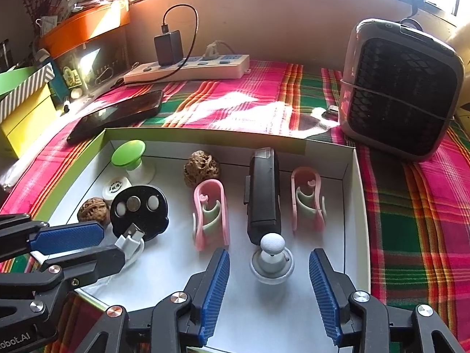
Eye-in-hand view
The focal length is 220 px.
Operator: What's the distance between the white knob near (272, 243) and the shallow box near (272, 327)? Measure in m. Roughly is fine. Tell me briefly.
Robot: ~0.05 metres
